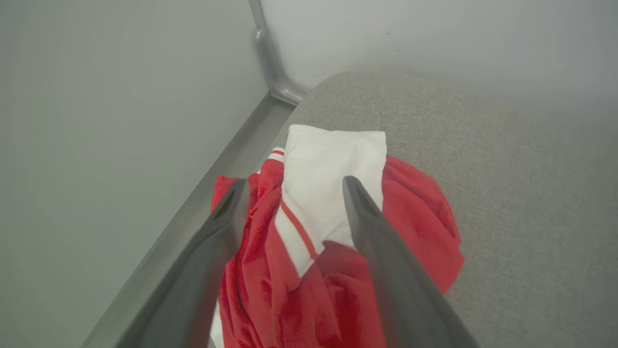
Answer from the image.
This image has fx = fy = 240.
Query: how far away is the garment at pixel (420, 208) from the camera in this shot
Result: 6.6 inches
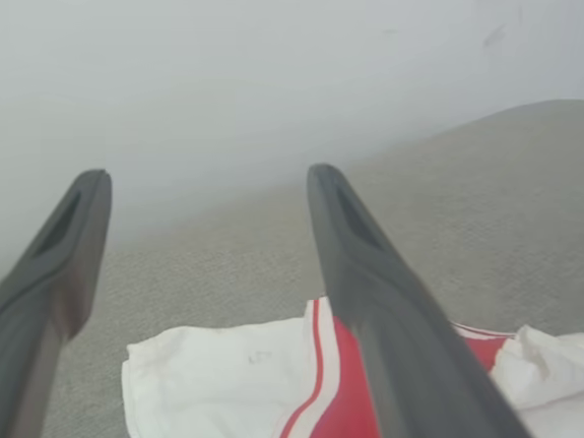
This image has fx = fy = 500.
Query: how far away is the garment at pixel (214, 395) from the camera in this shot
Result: 11.3 inches
